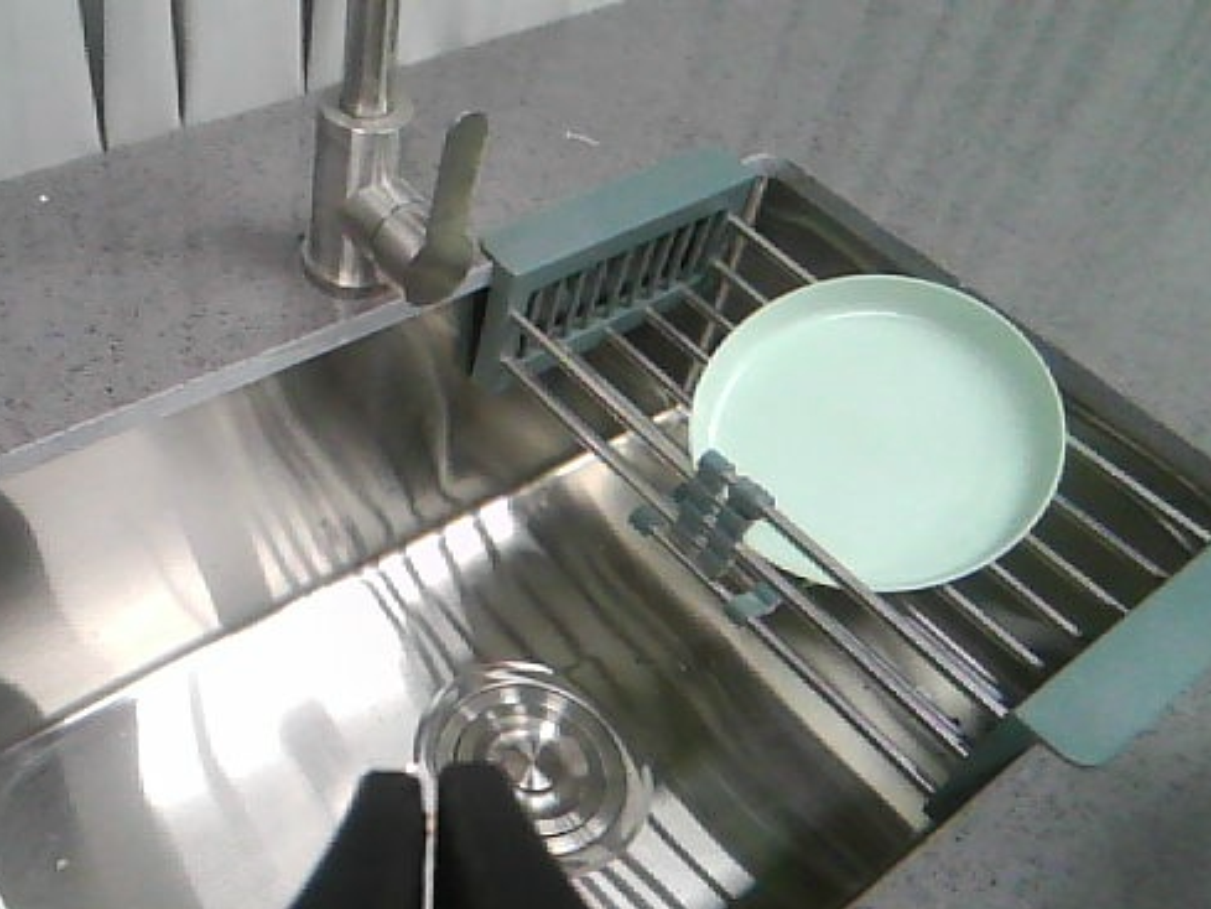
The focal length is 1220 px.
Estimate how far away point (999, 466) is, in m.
0.637
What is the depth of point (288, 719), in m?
0.694
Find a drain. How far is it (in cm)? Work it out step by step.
Pixel: (528, 764)
Endpoints: (445, 688), (641, 831)
Apparent size = sqrt((641 - 445)^2 + (831 - 688)^2) = 243 px
Physical size ≈ 13.8 cm
Distance from the camera = focal length * physical size / apparent size = 1220 * 13.8 / 243 = 69.3 cm
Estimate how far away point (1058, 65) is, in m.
0.876
